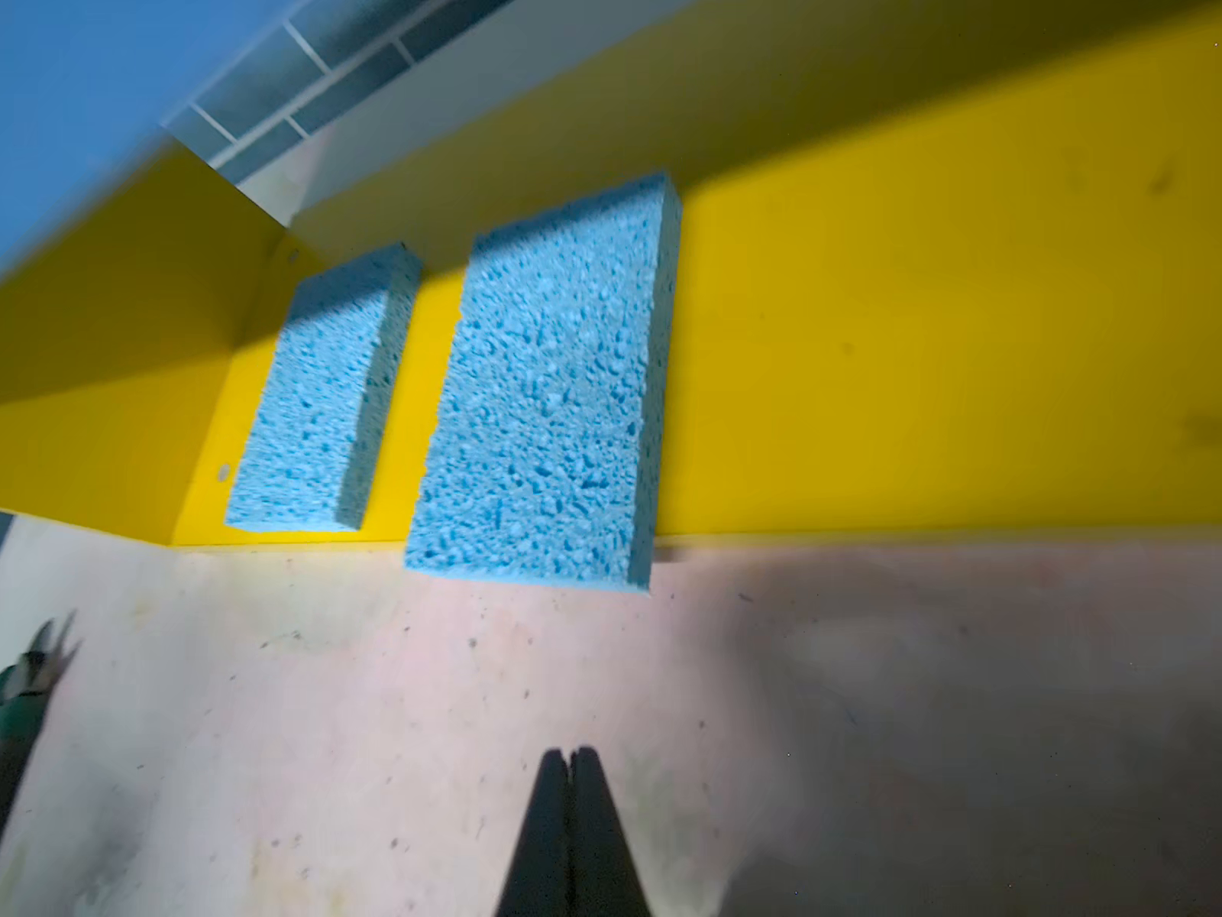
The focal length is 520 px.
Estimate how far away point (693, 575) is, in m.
0.143
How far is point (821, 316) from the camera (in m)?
0.136
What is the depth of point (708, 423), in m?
0.143
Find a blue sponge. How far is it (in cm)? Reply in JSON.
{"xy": [538, 491], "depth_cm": 14.3}
